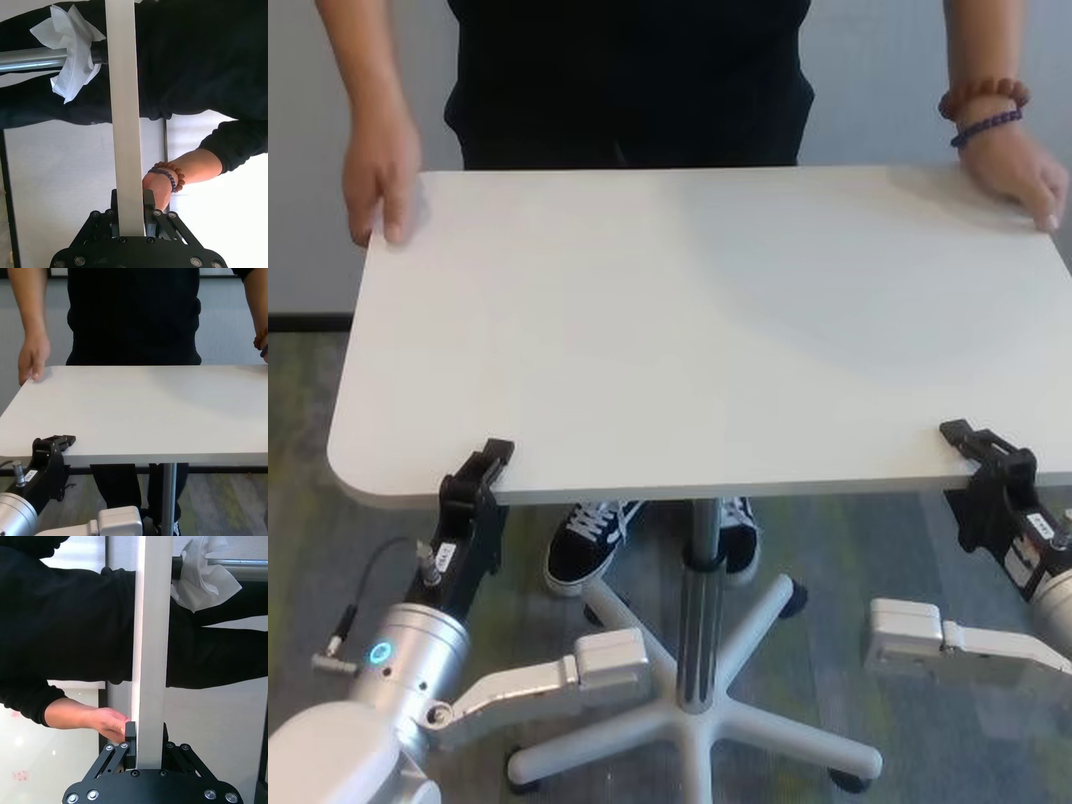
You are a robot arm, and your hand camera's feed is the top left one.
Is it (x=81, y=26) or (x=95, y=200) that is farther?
(x=95, y=200)

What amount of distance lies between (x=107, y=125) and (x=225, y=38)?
824 mm

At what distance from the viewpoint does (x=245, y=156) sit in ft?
2.068

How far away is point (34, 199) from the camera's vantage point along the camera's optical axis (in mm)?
1309

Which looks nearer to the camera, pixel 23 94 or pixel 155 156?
pixel 23 94

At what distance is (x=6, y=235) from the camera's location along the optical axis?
1295mm

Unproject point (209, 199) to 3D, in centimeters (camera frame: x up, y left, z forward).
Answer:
(-37.1, -42.9, 128.3)

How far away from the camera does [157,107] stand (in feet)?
2.240

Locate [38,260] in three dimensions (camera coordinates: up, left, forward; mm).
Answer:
(-816, 616, 1360)

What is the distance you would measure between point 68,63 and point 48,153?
1089mm

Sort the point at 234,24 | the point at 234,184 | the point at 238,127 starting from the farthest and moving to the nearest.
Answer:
1. the point at 234,184
2. the point at 238,127
3. the point at 234,24

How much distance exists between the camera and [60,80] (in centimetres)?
30.4

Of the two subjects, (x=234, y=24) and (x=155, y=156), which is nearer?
(x=234, y=24)

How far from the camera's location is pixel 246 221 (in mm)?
1295

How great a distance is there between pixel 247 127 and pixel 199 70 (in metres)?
0.230

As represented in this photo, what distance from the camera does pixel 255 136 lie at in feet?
2.093

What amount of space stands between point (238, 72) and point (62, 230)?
1.289 meters

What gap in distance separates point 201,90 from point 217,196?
87.1cm

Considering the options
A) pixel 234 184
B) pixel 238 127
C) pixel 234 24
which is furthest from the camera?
pixel 234 184

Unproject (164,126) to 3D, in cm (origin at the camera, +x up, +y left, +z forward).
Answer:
(4.1, -16.6, 123.1)

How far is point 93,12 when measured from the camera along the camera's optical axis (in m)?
0.603

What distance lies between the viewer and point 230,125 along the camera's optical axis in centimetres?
67.1

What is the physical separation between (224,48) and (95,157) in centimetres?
91.9
